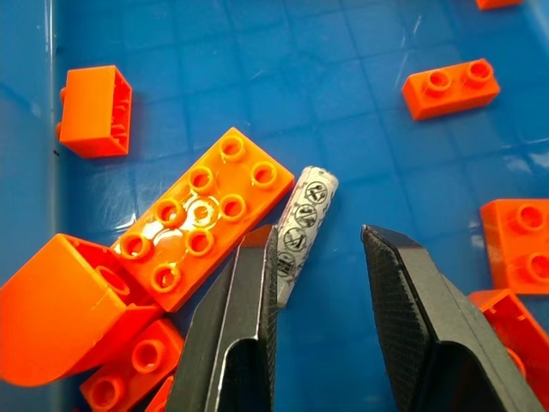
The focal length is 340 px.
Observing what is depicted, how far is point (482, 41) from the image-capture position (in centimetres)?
15.3

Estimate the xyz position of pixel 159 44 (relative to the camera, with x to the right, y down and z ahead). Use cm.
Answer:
(-5.2, -7.6, 15.9)

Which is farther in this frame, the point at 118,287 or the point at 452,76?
the point at 452,76

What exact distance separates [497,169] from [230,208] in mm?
107

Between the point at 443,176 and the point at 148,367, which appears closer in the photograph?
the point at 148,367

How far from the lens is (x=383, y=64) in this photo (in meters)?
0.152

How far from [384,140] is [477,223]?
4.8 centimetres

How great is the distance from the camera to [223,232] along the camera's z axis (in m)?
0.118

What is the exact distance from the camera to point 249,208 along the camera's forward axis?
0.396ft

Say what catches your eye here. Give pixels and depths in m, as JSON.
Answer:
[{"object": "batteries", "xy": [302, 226], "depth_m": 0.118}, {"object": "domed orange brick", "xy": [51, 309], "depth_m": 0.088}, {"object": "long orange brick", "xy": [206, 219], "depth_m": 0.119}]

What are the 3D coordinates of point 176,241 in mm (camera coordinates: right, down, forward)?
(-32, 12, 117)

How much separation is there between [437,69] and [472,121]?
0.027 m

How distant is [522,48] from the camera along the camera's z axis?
15.0 centimetres

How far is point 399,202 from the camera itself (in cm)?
13.2

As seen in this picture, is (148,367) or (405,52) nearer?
(148,367)

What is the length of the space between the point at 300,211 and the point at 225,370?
0.231 feet

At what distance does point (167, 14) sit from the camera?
0.537 ft

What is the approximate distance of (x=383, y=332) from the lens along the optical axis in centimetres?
8.6
